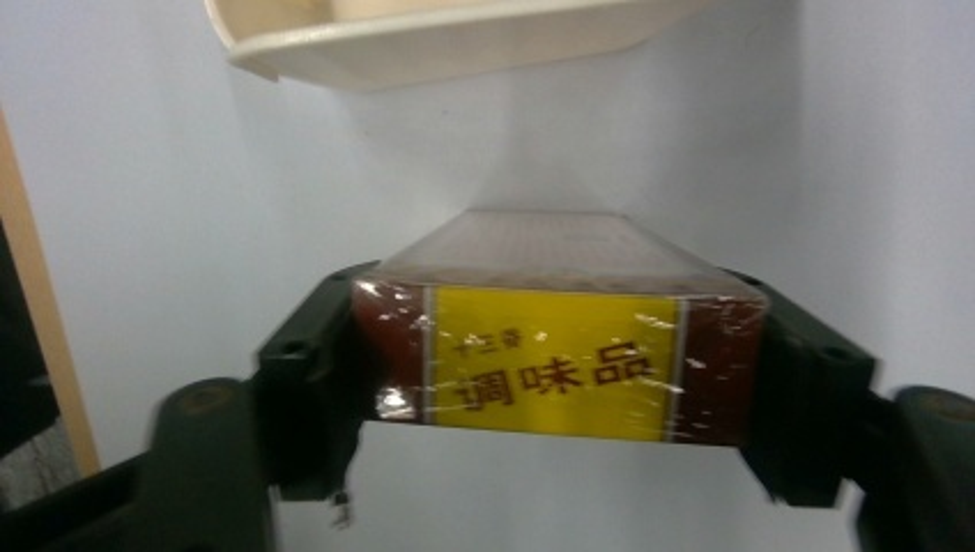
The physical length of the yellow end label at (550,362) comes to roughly 0.03 metres.
